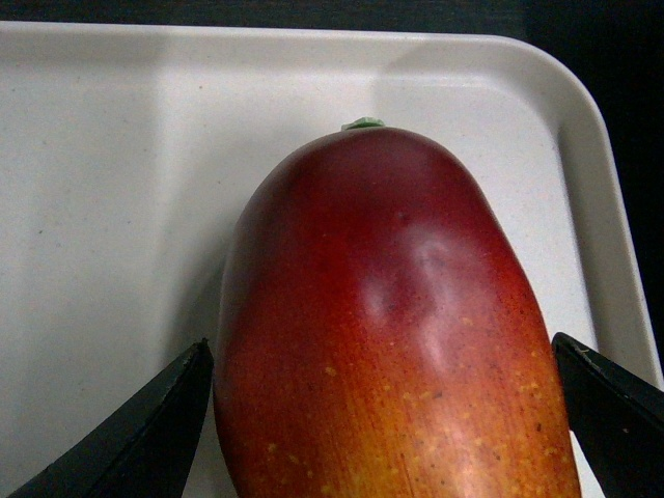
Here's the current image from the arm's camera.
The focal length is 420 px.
Input: Up or down in my own frame, to aim at the tray at pixel column 105, row 156?
Output: up
Input: Up or down in my own frame, to aim at the dark red mango at pixel column 394, row 332?
Output: up
Input: How big is the sideways gap from the hand to the tray at pixel column 105, row 156, and which way in cm?
Output: left by 7.8
Input: What forward advance puts the fingertips level with the tray at pixel column 105, row 156 in cm? Just the number.
Output: 4.5
